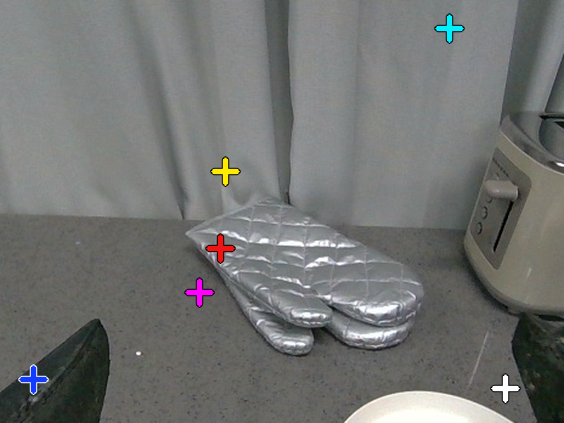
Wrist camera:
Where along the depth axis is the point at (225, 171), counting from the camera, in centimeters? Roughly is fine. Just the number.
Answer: 66
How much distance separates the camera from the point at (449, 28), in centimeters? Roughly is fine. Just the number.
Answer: 57
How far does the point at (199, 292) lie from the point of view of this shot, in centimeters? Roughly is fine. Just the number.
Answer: 55
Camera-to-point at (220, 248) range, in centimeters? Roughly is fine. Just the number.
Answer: 57
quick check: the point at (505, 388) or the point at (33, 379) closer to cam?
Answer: point at (33, 379)
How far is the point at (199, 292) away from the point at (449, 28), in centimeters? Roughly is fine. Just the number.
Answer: 41
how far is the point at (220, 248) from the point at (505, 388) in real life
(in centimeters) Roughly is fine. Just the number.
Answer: 33
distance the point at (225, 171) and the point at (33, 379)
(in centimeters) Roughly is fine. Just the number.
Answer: 60
